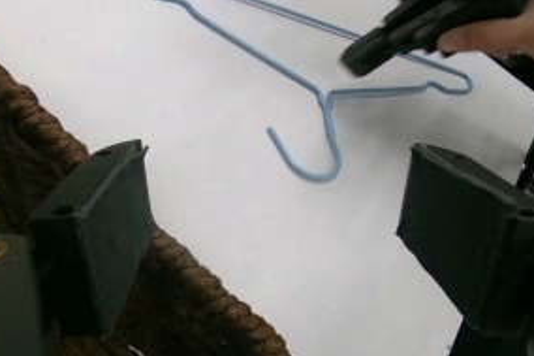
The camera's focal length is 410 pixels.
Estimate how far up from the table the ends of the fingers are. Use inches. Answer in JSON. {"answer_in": 5.5}
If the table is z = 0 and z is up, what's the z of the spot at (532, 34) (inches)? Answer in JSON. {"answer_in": 4.9}
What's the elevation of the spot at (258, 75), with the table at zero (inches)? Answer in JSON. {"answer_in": 0.0}
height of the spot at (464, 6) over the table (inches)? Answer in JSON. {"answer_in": 4.7}
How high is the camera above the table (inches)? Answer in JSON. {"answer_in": 8.7}
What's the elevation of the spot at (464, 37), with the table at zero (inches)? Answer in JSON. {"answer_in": 4.1}
